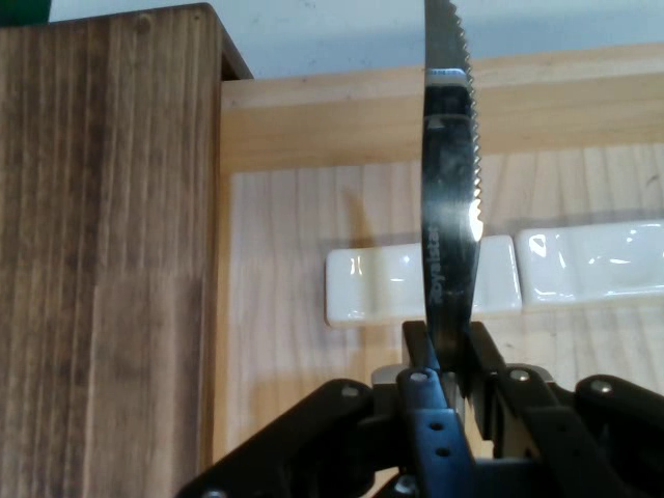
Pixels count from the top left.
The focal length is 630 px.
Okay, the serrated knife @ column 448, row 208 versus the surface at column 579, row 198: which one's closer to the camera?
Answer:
The serrated knife @ column 448, row 208.
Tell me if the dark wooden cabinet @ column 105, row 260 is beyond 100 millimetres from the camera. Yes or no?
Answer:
Yes.
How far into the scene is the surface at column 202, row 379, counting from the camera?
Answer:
268 millimetres.
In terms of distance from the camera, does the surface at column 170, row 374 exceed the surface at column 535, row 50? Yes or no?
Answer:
No.
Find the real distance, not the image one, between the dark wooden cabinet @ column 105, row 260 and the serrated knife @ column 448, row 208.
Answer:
183 millimetres.
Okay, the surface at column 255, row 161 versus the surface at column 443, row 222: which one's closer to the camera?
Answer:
The surface at column 443, row 222.
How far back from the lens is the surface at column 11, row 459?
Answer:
275 millimetres.
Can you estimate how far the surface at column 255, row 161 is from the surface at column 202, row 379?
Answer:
165 millimetres.
